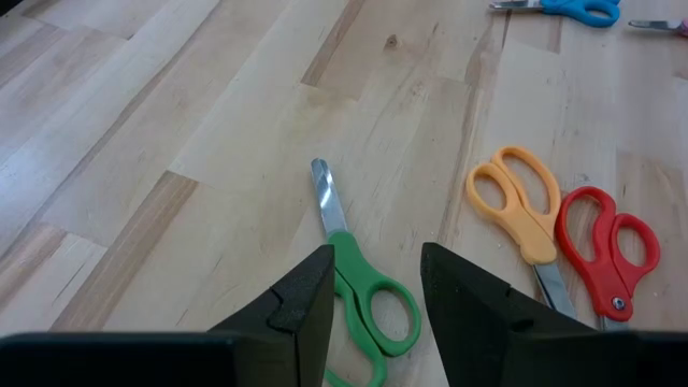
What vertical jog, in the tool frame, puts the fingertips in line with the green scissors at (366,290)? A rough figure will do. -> down by 5 cm
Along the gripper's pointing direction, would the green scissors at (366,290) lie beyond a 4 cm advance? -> yes
